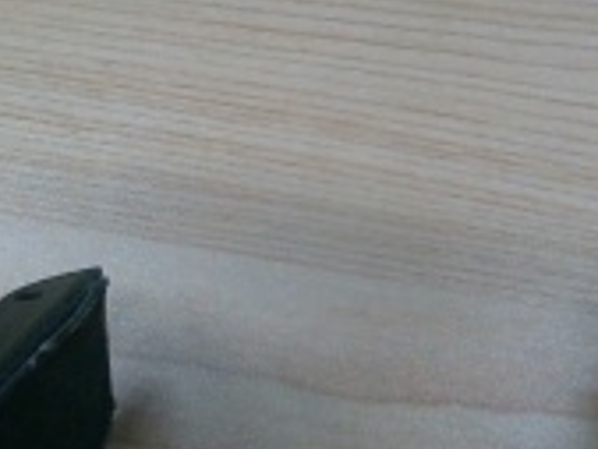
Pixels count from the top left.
### Checking: how far is the spot at x=203, y=146 from my camera right now?
About 5.0in

### Tell me the distance between the spot at x=543, y=160 and the spot at x=129, y=153.
About 2.6in

### How far from the camera would you say the spot at x=543, y=160 is?
About 4.9in

### depth from camera for the spot at x=521, y=245
About 4.6in

### Depth reading at the spot at x=69, y=351?
About 3.1in

### Give an estimate of the distance between the spot at x=69, y=351 and the spot at x=256, y=298.
About 1.5in

### If you measured straight from the spot at x=521, y=245 to the spot at x=472, y=182 with a ruler, what would you get?
About 0.5in

### What's the depth of the spot at x=256, y=298 in this frame?
About 4.4in

